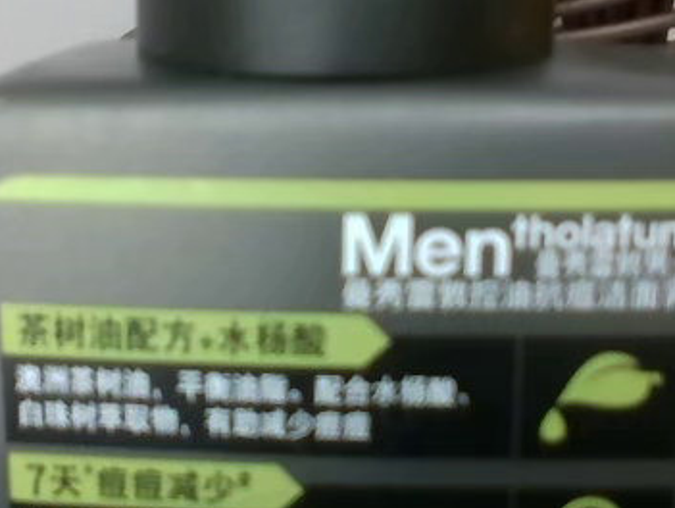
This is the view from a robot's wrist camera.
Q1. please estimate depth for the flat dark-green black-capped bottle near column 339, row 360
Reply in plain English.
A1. The range from the camera to the flat dark-green black-capped bottle near column 339, row 360 is 2.9 in.

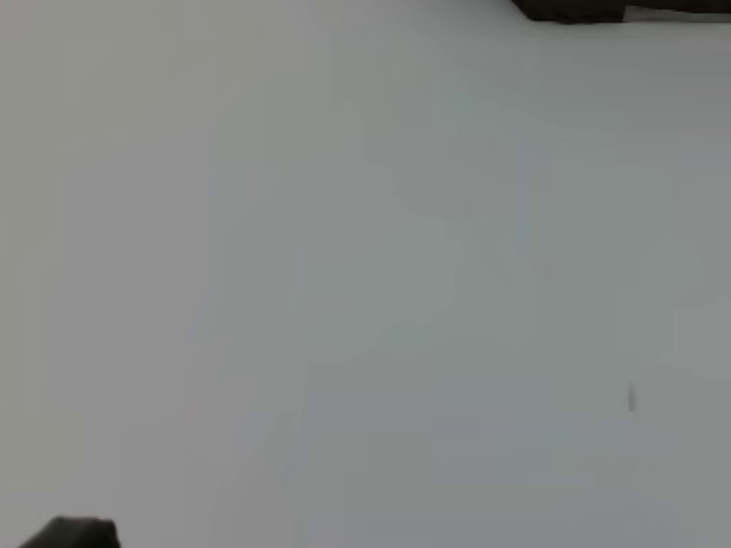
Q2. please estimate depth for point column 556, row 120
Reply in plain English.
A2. The range from the camera to point column 556, row 120 is 20.4 in.

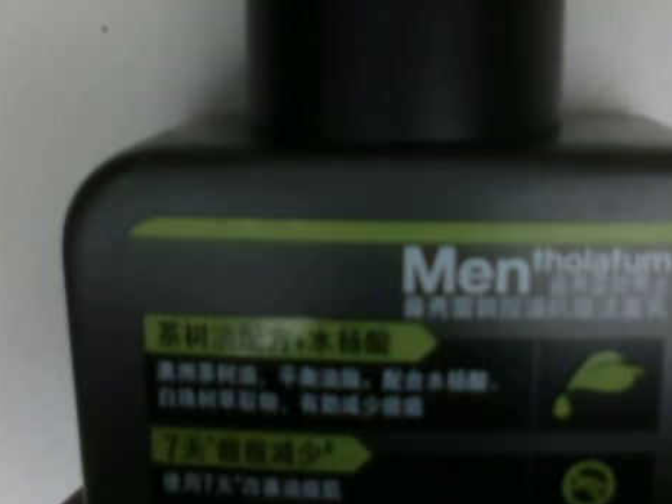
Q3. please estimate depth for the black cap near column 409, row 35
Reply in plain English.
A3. The range from the camera to the black cap near column 409, row 35 is 3.0 in.

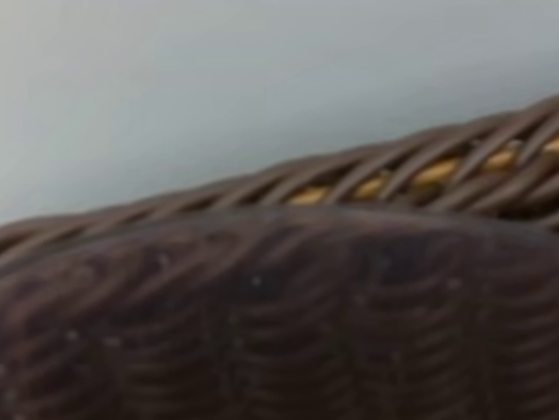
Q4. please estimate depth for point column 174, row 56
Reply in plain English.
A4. The range from the camera to point column 174, row 56 is 11.2 in.

